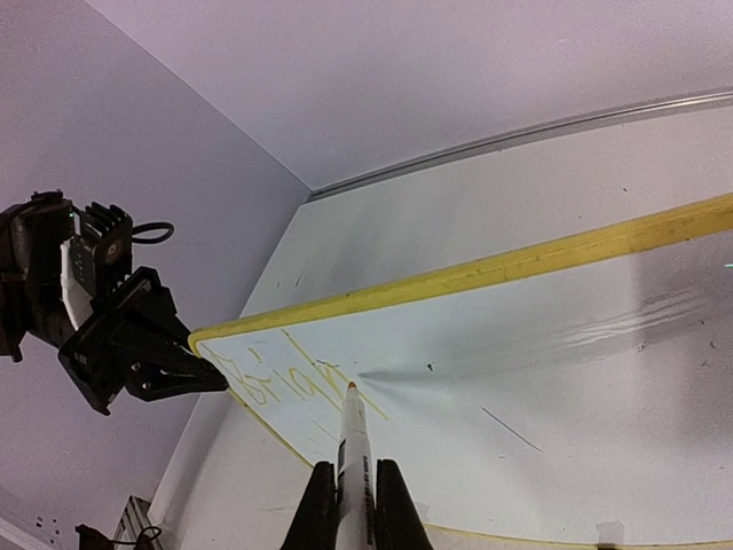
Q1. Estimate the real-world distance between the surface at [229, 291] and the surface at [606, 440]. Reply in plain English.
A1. Approximately 28.2 inches.

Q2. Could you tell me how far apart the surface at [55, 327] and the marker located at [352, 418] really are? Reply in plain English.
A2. About 10.1 inches, straight-line.

